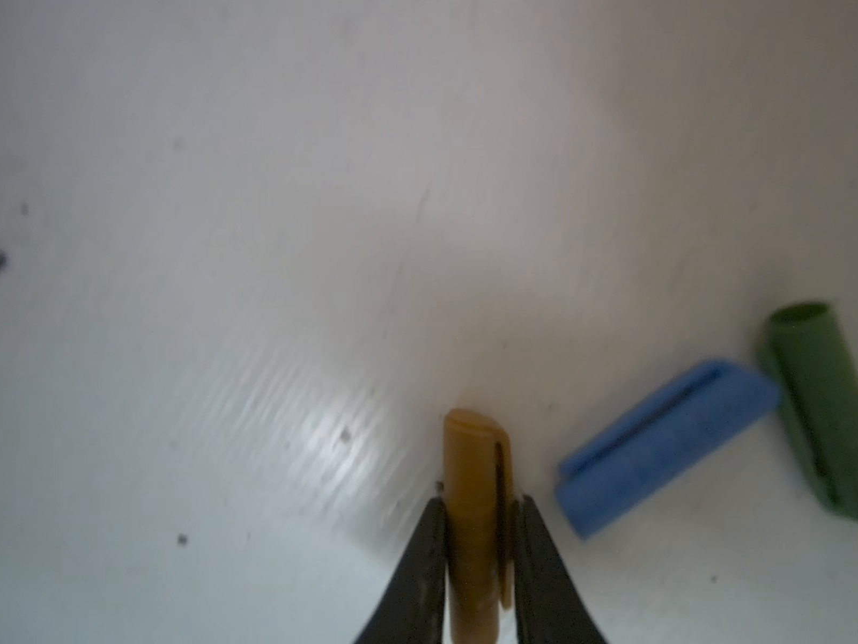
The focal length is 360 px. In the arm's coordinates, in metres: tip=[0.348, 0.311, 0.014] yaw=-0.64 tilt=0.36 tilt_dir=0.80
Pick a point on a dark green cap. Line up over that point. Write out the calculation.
Dark green cap: at (804, 352)
Spot straight below the gripper: (475, 518)
Offset right in the image ≈ 0.076 m
Offset up in the image ≈ 0.043 m
Image right, in the arm's axes = (cos(yaw), sin(yaw)) = (cos(-0.64), sin(-0.64)) = (0.802, -0.597)
Image up, in the arm's axes = (-sin(yaw), cos(yaw)) = (0.597, 0.802)
Move = offset right · image right + offset up · image up = 0.076 · (0.802, -0.597) + 0.043 · (0.597, 0.802) = (0.087, -0.011) m
New position = tip + move = (0.348, 0.311) + (0.087, -0.011) = (0.435, 0.300) m
Length of the move = √(0.087² + (-0.011)²) = 0.088 m
Already lined up (within 0.02 m)? 0.088 ≥ 0.02, so no
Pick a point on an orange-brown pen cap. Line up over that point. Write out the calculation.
Orange-brown pen cap: at (479, 470)
Spot straight below the gripper: (475, 518)
Offset right in the image ≈ 0.000 m
Offset up in the image ≈ 0.017 m
Image right, in the arm's axes = (cos(yaw), sin(yaw)) = (cos(-0.64), sin(-0.64)) = (0.802, -0.597)
Image up, in the arm's axes = (-sin(yaw), cos(yaw)) = (0.597, 0.802)
Move = offset right · image right + offset up · image up = 0.000 · (0.802, -0.597) + 0.017 · (0.597, 0.802) = (0.010, 0.014) m
New position = tip + move = (0.348, 0.311) + (0.010, 0.014) = (0.358, 0.325) m
Length of the move = √(0.010² + 0.014²) = 0.017 m
Already lined up (within 0.02 m)? 0.017 < 0.02, so yes
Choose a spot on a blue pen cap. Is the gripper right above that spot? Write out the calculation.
Blue pen cap: at (718, 396)
Spot straight below the gripper: (475, 518)
Offset right in the image ≈ 0.058 m
Offset up in the image ≈ 0.032 m
Image right, in the arm's axes = (cos(yaw), sin(yaw)) = (cos(-0.64), sin(-0.64)) = (0.802, -0.597)
Image up, in the arm's axes = (-sin(yaw), cos(yaw)) = (0.597, 0.802)
Move = offset right · image right + offset up · image up = 0.058 · (0.802, -0.597) + 0.032 · (0.597, 0.802) = (0.066, -0.009) m
New position = tip + move = (0.348, 0.311) + (0.066, -0.009) = (0.414, 0.302) m
Length of the move = √(0.066² + (-0.009)²) = 0.067 m
Lined up (within 0.02 m)? 0.067 ≥ 0.02, so no
